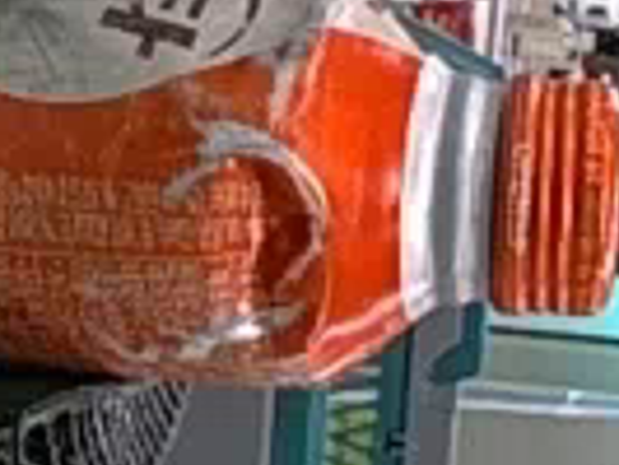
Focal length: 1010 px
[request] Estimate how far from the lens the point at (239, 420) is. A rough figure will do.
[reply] 30 cm
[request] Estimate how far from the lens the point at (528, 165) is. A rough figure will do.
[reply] 16 cm
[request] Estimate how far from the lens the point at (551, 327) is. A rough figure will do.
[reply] 224 cm
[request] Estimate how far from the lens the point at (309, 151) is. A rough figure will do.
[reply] 14 cm
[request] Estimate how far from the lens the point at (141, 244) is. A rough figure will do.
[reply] 15 cm
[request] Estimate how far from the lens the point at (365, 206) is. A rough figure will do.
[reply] 15 cm
